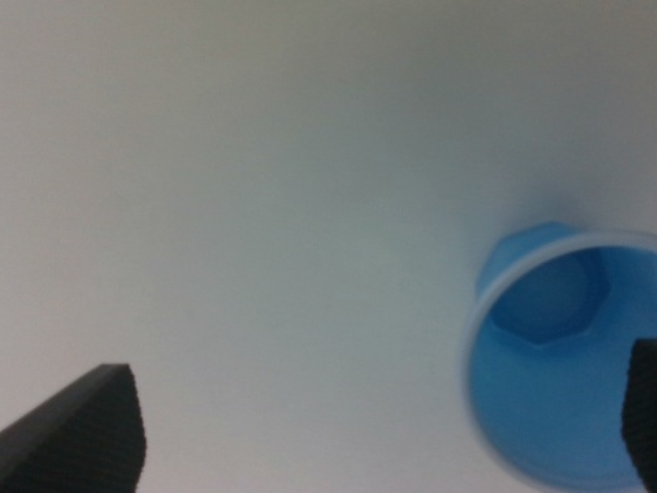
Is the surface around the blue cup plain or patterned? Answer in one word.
Plain
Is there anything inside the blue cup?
No, it's empty
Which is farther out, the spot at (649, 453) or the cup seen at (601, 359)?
The cup seen at (601, 359), I'd say.
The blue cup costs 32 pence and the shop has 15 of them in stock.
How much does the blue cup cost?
32 pence
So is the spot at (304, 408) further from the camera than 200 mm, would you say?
yes
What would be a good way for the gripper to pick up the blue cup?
Grip its side wall gently
